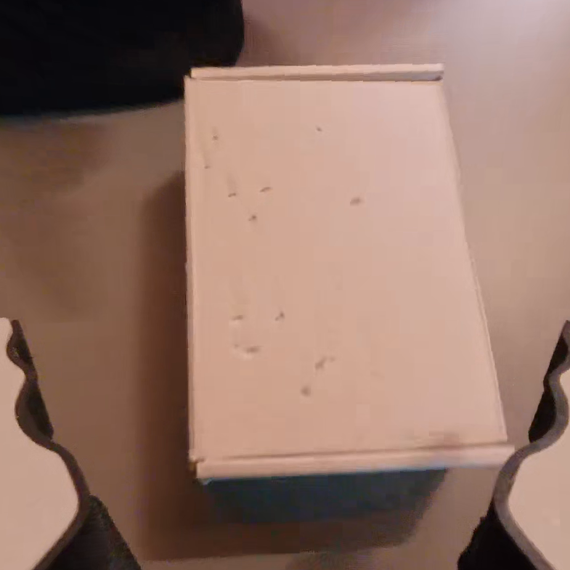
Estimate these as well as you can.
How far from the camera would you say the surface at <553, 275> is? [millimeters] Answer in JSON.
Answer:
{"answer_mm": 239}
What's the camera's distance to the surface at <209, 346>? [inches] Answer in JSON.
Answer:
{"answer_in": 6.5}
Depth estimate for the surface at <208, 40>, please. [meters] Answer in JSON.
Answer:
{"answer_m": 0.261}
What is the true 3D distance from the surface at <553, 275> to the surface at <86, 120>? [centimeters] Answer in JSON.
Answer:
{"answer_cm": 24.2}
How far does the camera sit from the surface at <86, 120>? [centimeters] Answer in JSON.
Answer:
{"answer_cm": 26.0}
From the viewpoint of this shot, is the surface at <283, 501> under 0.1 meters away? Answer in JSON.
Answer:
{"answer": false}
